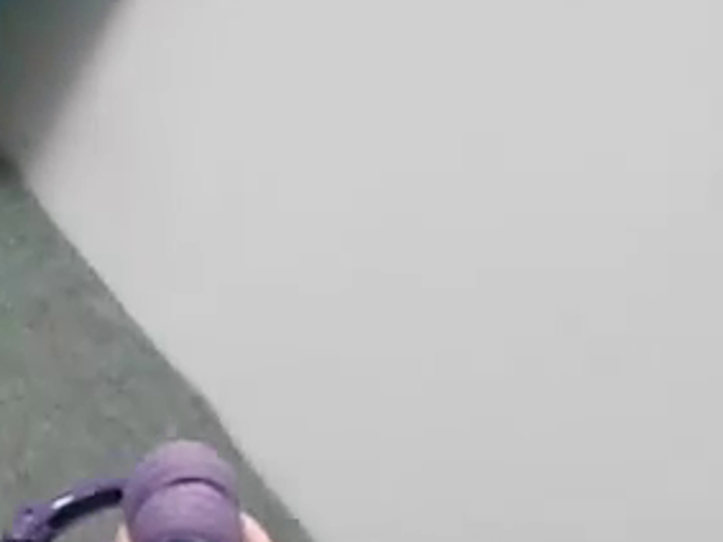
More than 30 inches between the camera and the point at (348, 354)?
No.
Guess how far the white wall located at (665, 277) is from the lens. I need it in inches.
17.5 inches.
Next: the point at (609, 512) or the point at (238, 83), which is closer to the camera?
The point at (609, 512).
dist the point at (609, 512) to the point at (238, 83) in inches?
10.0 inches.
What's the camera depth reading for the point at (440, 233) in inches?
19.4 inches.
